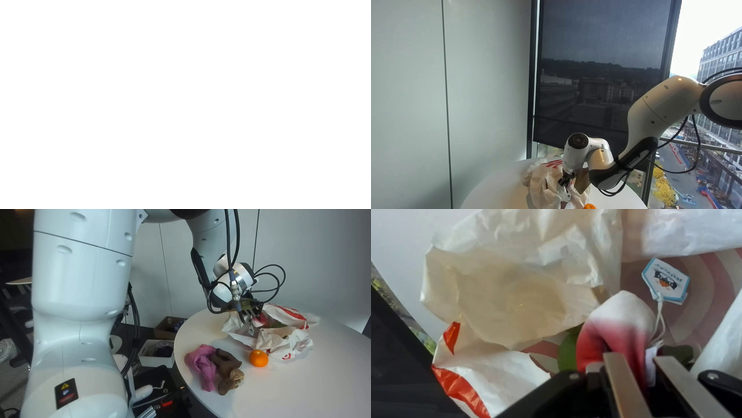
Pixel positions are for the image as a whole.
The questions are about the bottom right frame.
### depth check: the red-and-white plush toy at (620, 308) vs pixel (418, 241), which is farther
Pixel (418, 241).

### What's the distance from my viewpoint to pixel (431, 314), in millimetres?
577 millimetres.

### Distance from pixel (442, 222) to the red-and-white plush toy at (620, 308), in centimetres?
33.4 centimetres.

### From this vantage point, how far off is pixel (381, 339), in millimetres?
1048 millimetres.

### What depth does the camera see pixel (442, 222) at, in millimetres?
392 millimetres.

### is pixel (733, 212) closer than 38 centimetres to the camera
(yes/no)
Yes.

